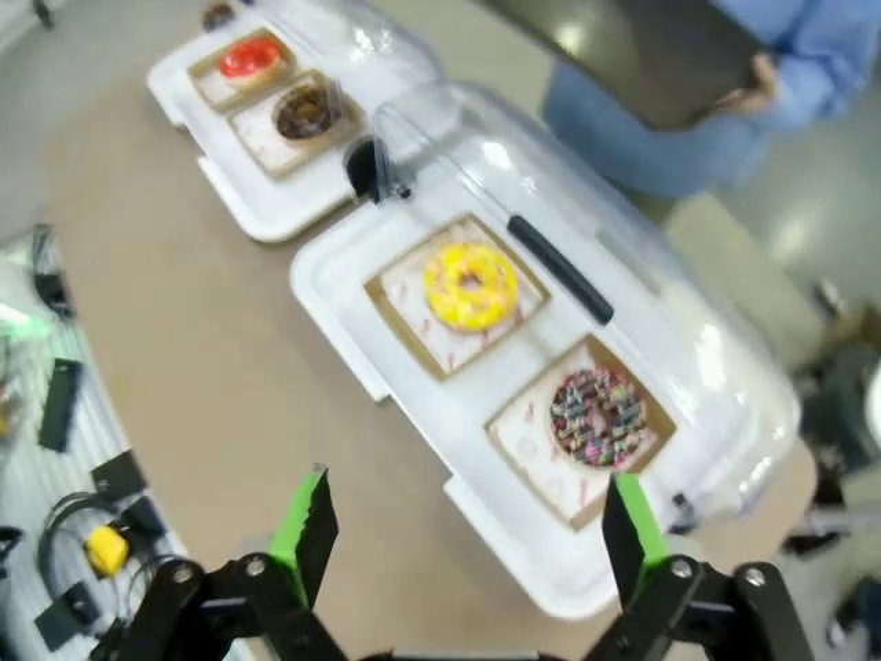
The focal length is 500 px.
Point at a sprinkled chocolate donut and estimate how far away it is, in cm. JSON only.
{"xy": [595, 393], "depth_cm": 43.3}
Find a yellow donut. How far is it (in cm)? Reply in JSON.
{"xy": [470, 276], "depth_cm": 48.9}
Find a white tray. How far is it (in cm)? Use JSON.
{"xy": [558, 563], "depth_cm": 41.7}
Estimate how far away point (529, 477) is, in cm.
44.0
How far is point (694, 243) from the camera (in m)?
1.565
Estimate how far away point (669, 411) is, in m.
0.461
